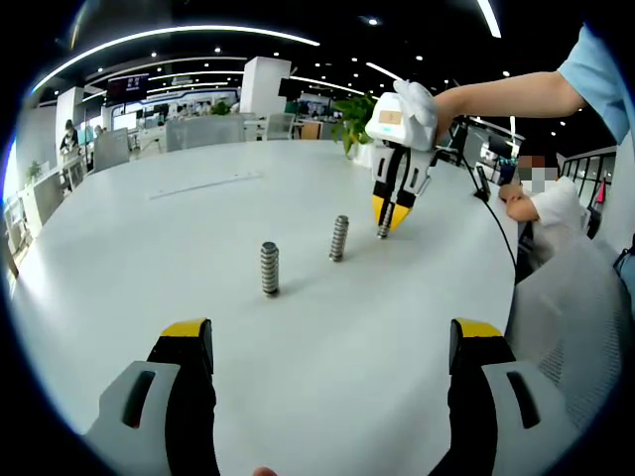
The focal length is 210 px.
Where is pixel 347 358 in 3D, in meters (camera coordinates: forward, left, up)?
(0.149, -0.017, -0.103)

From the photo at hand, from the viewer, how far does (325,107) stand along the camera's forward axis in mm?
5542

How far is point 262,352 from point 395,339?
0.117 metres

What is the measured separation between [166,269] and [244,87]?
5801 mm

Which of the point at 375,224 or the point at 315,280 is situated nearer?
the point at 315,280

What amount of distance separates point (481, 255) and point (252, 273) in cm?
38.1

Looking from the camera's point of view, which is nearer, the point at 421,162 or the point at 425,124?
the point at 425,124

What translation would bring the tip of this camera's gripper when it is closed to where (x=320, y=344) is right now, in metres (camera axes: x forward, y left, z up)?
(0.043, 0.008, -0.036)

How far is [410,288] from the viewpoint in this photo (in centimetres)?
22.9

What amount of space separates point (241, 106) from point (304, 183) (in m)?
5.504

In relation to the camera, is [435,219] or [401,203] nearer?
[401,203]

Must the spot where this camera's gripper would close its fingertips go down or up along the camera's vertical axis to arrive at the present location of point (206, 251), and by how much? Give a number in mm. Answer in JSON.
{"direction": "up", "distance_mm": 33}

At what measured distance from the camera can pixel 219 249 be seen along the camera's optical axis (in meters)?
0.245

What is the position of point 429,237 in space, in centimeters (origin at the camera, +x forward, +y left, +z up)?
(34.0, -18.1, -1.0)

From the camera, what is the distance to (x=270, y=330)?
16.3 centimetres

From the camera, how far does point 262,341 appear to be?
0.498ft

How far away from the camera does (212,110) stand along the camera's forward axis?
248.5 cm

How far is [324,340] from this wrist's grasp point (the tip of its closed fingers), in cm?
5.8

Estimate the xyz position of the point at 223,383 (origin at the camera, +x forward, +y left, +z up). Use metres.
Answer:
(0.112, 0.076, -0.113)

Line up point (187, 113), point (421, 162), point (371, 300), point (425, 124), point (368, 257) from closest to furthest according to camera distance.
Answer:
point (425, 124)
point (371, 300)
point (421, 162)
point (368, 257)
point (187, 113)

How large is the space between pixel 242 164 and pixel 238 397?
626 millimetres

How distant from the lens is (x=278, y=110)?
15.201 ft

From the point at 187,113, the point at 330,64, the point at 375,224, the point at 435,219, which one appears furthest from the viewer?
the point at 330,64

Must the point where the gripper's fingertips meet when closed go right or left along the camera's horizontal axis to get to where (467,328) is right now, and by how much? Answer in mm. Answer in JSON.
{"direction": "right", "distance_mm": 67}

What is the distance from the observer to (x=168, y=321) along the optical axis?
14.2cm

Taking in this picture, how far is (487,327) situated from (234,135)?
3.899ft

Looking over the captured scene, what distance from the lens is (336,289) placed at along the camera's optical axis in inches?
8.57
